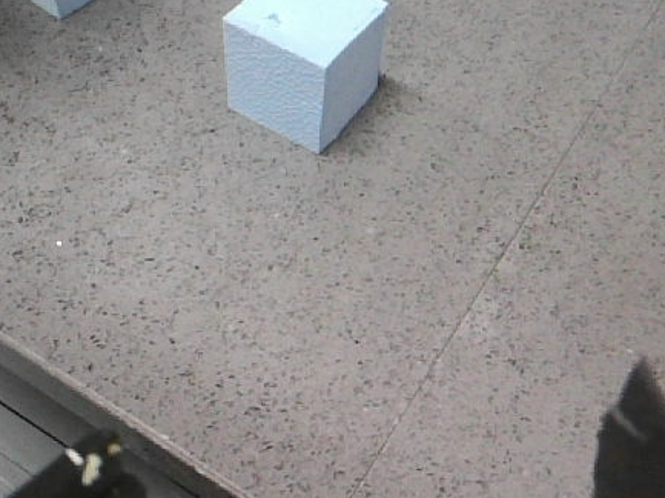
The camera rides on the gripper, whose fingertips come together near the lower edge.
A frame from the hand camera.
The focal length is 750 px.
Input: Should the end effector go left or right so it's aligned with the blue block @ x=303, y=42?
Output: left
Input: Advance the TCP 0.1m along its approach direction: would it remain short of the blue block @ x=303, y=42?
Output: yep
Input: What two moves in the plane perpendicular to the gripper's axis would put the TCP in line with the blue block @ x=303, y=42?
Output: left 0.027m and up 0.046m
